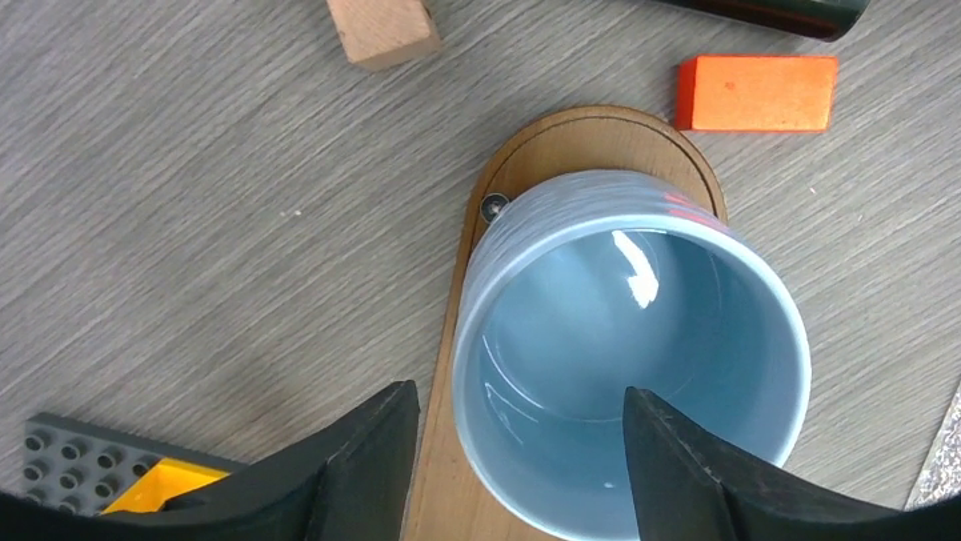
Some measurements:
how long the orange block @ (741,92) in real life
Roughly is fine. 5 centimetres
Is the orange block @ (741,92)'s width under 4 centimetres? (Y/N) Y
